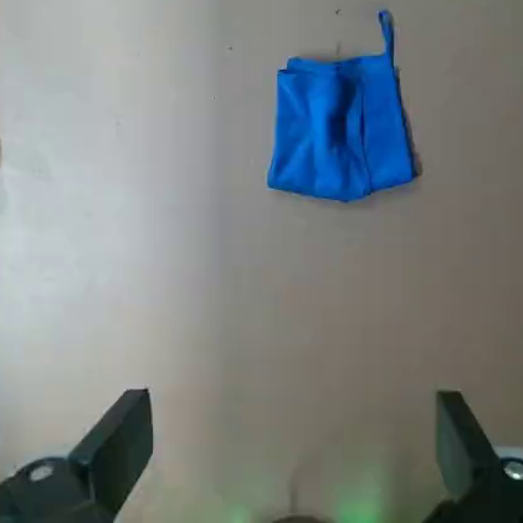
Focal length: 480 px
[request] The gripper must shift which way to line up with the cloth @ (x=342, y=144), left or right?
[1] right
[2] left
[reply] [1] right
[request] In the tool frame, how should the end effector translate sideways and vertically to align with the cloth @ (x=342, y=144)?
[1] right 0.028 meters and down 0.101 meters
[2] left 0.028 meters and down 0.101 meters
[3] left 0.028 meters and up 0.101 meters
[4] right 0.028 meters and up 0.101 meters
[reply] [4] right 0.028 meters and up 0.101 meters
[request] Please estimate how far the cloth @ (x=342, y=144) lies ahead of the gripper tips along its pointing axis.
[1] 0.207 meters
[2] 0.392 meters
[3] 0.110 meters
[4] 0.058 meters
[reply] [2] 0.392 meters
